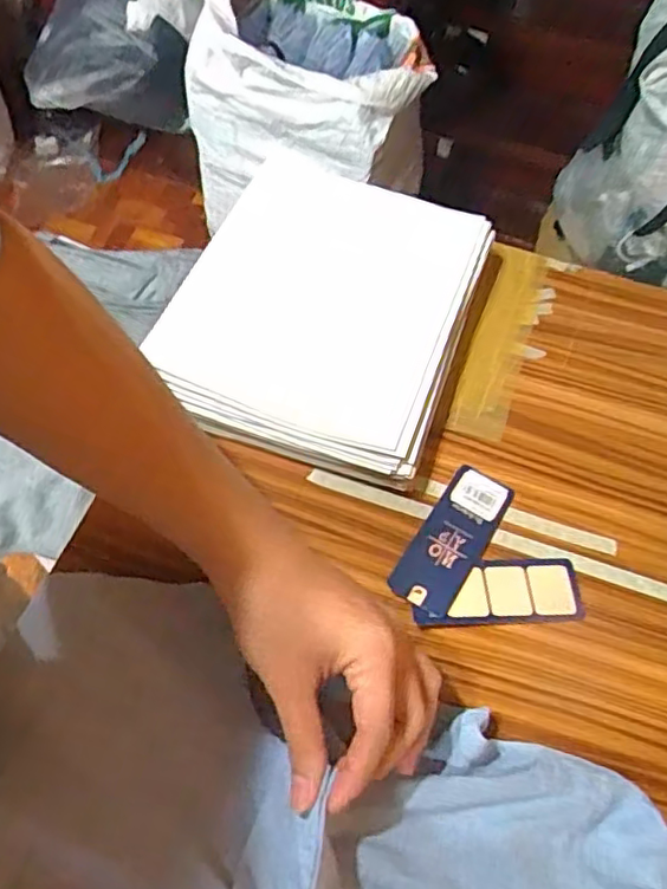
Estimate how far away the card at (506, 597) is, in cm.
48.6
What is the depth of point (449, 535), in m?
0.50
